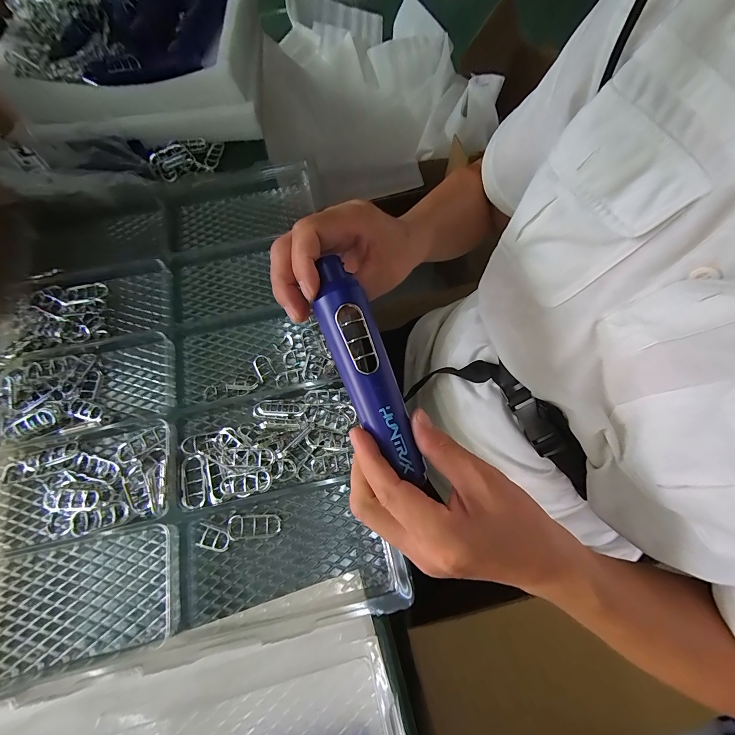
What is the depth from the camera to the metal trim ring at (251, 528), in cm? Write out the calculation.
Opposite edges: (226, 527), (281, 526)
Real span parallel to the image plane ≈ 5.5 cm
Span in pixels = sqrt((281 - 226)^2 + (527 - 526)^2) = 55 px
Focal length ≈ 320 px
Depth = focal length * real span / span in pixels = 320 * 5.5 / 55 = 32.0 cm
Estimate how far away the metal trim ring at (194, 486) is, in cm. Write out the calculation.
Opposite edges: (192, 455), (194, 509)
Real span parallel to the image plane ≈ 5.6 cm
Span in pixels = sqrt((194 - 192)^2 + (509 - 455)^2) = 54 px
Depth = focal length * real span / span in pixels = 320 * 5.6 / 54 = 33.2 cm
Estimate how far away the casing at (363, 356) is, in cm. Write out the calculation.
Opposite edges: (325, 255), (408, 481)
Real span parallel to the image plane ≈ 17.2 cm
Span in pixels = sqrt((408 - 325)^2 + (481 - 255)^2) = 241 px
Depth = focal length * real span / span in pixels = 320 * 17.2 / 241 = 22.8 cm
